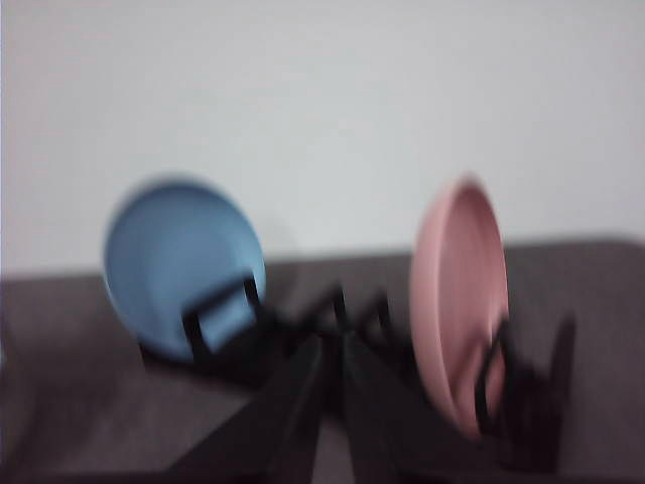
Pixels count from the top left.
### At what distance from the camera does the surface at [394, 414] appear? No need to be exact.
74 millimetres

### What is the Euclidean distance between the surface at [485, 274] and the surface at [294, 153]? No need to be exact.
386 millimetres

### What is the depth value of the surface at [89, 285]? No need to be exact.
723 millimetres

